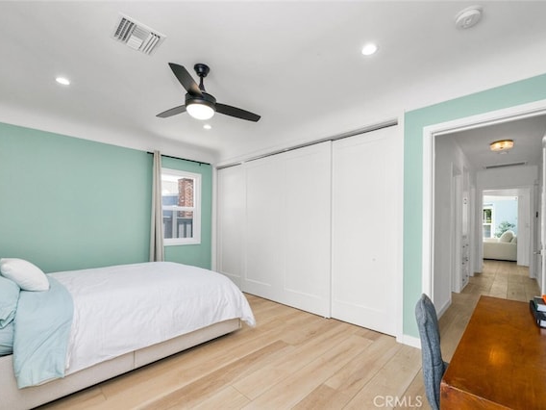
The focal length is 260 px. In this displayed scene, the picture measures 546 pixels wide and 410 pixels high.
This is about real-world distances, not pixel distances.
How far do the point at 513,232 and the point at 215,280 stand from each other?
11.9m

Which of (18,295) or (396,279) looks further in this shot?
(396,279)

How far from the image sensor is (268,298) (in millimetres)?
4273

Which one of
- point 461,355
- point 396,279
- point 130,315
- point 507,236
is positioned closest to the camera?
point 461,355

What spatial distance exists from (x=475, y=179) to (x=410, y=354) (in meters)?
6.11

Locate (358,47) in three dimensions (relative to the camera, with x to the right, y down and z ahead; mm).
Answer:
(672, -1243, 2080)

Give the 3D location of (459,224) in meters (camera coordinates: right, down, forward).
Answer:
(3.27, 0.35, 4.63)

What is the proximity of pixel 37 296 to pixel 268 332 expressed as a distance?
2.14m

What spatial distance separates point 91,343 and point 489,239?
11.9m

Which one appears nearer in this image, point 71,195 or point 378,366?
point 378,366

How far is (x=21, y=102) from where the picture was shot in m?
3.02

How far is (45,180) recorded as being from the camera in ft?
11.1

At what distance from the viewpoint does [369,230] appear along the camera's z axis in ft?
10.2

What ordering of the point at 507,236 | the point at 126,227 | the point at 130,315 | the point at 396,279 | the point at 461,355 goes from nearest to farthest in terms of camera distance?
1. the point at 461,355
2. the point at 130,315
3. the point at 396,279
4. the point at 126,227
5. the point at 507,236

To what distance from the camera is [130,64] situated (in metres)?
2.31

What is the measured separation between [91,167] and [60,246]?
1.15 metres

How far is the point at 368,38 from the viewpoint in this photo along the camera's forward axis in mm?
1972

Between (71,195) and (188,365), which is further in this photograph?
(71,195)

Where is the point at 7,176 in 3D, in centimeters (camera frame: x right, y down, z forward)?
(-321, -34, 314)

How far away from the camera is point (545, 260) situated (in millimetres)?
2242

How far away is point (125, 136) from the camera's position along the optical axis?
4.06m

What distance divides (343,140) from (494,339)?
2.64 metres

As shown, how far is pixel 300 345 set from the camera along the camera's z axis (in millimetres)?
2676
